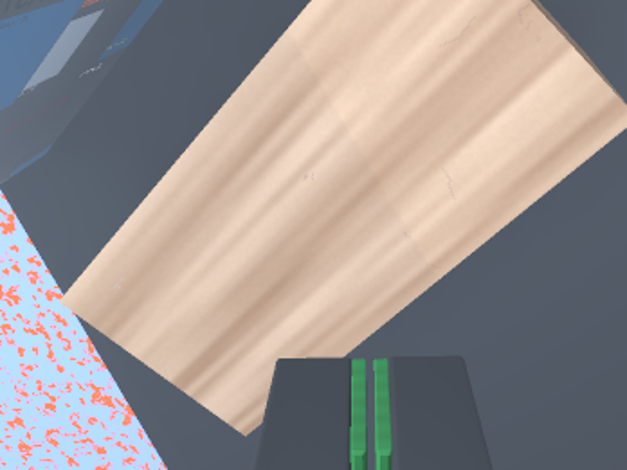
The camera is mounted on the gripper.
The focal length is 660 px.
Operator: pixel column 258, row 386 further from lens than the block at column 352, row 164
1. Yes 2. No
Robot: 1
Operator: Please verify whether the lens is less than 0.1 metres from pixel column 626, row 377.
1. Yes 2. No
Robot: 2
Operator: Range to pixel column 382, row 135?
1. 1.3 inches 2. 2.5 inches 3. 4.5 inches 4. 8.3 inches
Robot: 3
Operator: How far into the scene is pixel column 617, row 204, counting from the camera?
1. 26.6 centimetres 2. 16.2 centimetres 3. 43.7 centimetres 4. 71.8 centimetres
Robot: 2
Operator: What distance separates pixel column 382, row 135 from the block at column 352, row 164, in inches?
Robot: 0.3 inches
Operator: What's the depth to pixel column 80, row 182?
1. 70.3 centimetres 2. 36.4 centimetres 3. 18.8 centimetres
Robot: 3
